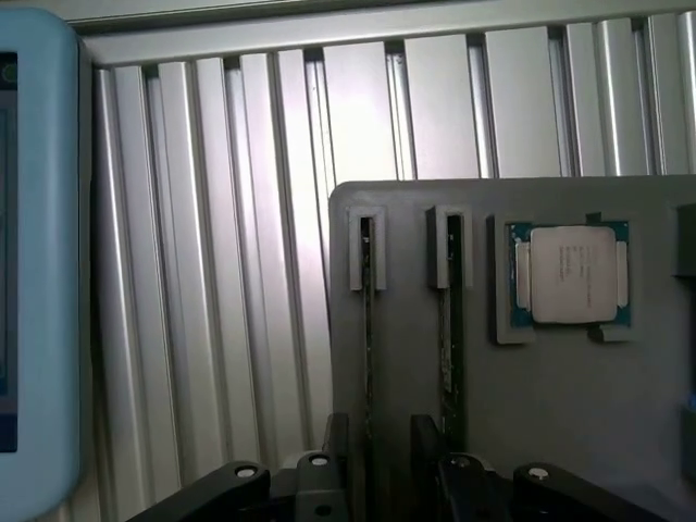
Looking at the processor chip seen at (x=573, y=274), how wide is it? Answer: 3.9 cm
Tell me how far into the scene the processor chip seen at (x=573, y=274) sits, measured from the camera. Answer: 18.5 cm
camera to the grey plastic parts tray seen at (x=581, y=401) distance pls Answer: 19.8 cm
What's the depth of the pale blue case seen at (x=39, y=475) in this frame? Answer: 17.1 cm
